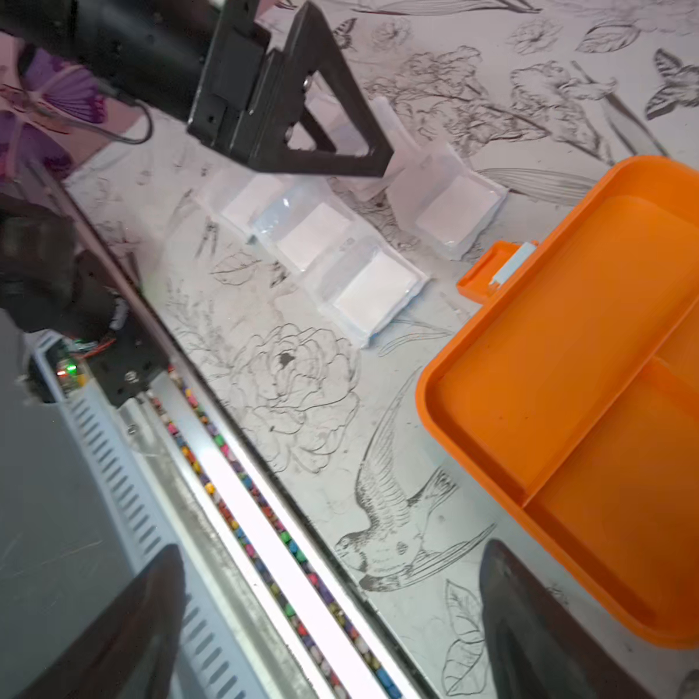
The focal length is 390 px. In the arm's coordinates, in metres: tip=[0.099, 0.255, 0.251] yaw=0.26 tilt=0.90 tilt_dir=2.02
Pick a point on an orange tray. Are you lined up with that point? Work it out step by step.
Orange tray: at (656, 391)
Going straight down, the gripper lands at: (399, 540)
Error right in the image ≈ 0.153 m
Error up in the image ≈ 0.074 m
Image right, in the arm's axes = (cos(yaw), sin(yaw)) = (cos(0.26), sin(0.26)) = (0.966, 0.257)
Image up, in the arm's axes = (-sin(yaw), cos(yaw)) = (-0.257, 0.966)
Move = error right × image right + error up × image up = 0.153 × (0.966, 0.257) + 0.074 × (-0.257, 0.966) = (0.129, 0.111) m
Target = tip + move = (0.099, 0.255) + (0.129, 0.111) = (0.228, 0.366) m
Distance to move = √(0.129² + 0.111²) = 0.170 m
Lined up (within 0.02 m)? 0.170 ≥ 0.02, so no
